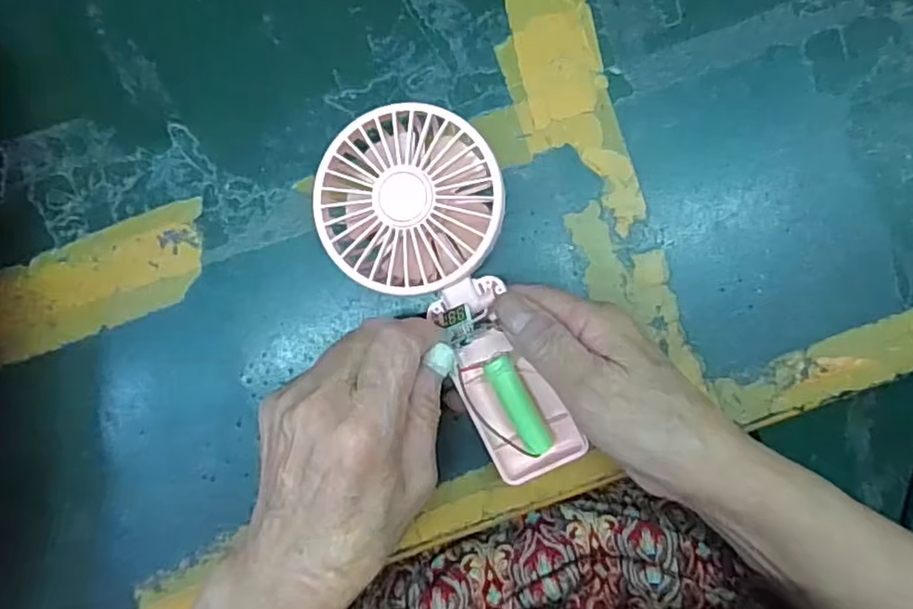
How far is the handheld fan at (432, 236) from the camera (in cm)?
29.5
